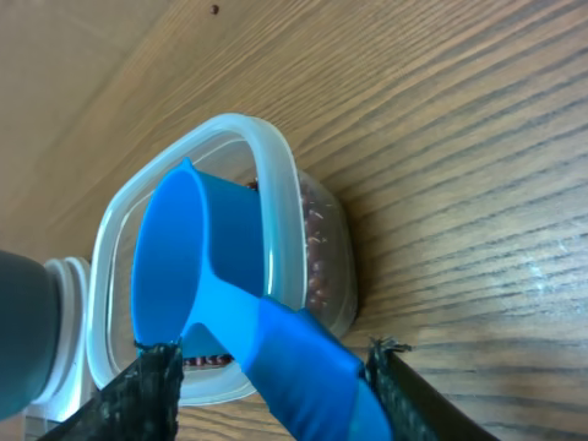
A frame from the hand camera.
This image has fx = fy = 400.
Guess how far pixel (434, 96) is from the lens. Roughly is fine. 7 inches
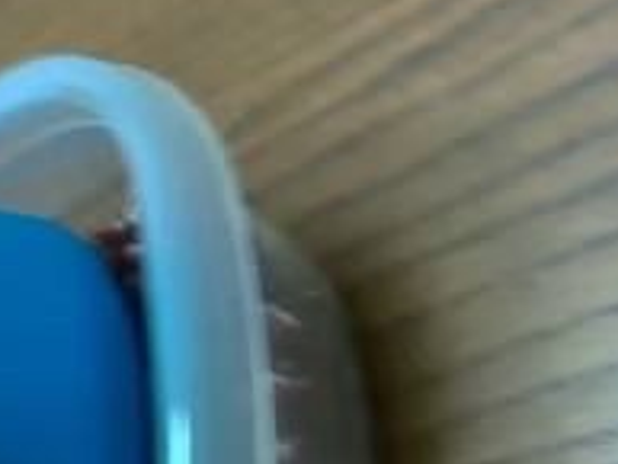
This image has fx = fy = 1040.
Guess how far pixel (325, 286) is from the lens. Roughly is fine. 8 inches
